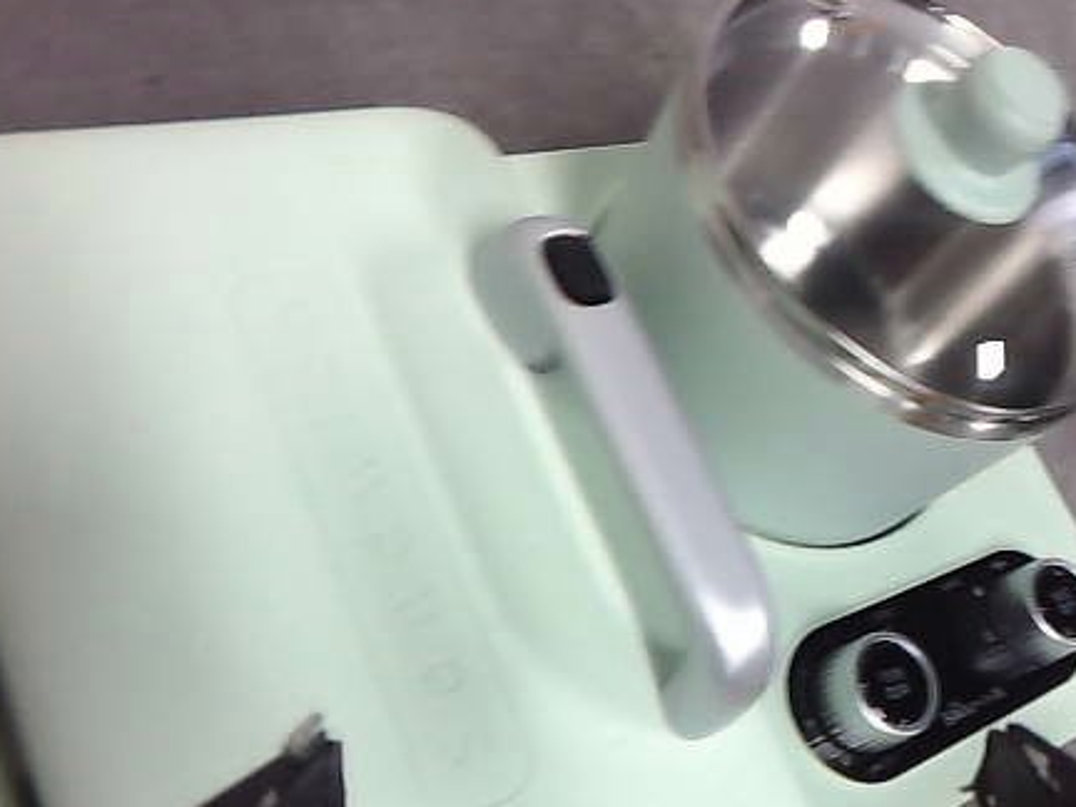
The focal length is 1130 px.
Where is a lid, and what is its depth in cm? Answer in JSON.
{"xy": [900, 183], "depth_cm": 31.2}
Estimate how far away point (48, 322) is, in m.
0.27
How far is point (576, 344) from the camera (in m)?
0.28
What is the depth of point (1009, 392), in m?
0.32
